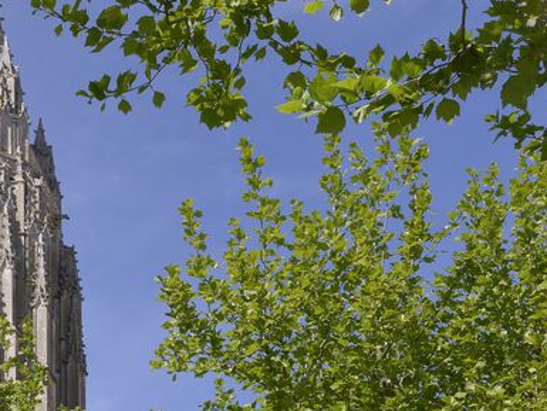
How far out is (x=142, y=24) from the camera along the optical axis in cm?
991

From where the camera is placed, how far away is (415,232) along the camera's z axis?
21.2 m

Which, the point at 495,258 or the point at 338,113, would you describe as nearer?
the point at 338,113

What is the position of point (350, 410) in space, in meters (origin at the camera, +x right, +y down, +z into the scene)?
(1.05, 2.83, 19.41)

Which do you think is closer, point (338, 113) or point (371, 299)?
point (338, 113)

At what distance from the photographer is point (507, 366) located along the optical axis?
20.1 metres

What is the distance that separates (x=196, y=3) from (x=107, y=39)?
0.71 metres

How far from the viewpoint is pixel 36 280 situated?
63.4 meters

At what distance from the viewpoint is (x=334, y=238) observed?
68.9ft

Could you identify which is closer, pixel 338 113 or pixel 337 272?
pixel 338 113

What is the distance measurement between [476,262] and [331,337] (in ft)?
8.51

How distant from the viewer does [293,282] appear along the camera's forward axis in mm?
20533

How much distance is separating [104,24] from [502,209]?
493 inches

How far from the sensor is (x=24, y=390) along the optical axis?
70.8 feet

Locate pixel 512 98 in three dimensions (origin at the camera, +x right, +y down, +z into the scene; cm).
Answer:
(142, -64, 848)

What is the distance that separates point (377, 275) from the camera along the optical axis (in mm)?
20377

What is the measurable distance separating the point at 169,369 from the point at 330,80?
12.1 metres

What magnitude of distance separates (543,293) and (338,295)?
2.91 meters

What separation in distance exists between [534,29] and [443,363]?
41.1 ft

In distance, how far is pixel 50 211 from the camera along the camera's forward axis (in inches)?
2708

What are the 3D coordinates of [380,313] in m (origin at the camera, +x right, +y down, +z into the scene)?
(1.52, 1.55, 20.16)
